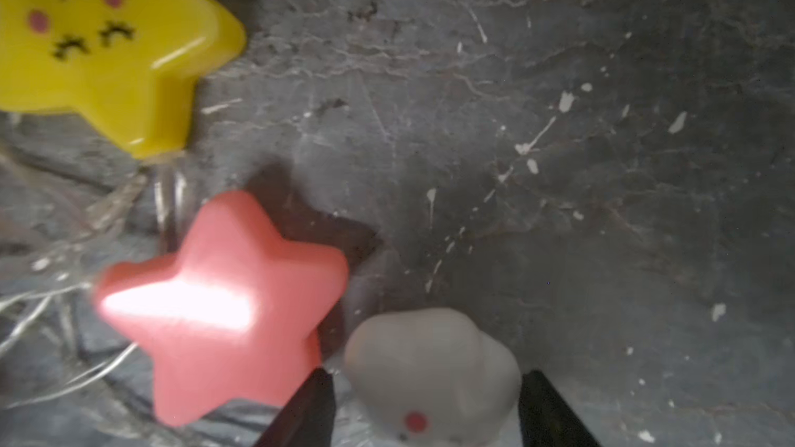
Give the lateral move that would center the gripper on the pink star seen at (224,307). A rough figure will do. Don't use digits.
Left five centimetres.

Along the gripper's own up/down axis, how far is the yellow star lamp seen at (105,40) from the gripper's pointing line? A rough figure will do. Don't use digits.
Up eight centimetres.

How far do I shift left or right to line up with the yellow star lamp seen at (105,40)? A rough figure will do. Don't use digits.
Left eight centimetres.

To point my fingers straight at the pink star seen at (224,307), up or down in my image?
Up.

